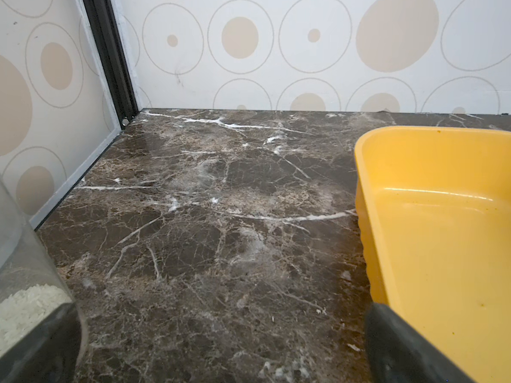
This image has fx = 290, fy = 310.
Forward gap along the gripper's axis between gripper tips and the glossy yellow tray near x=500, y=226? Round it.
Estimated 5 inches.

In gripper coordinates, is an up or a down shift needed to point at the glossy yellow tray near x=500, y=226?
It's down in the gripper's frame.

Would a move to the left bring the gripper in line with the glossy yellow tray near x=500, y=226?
No.

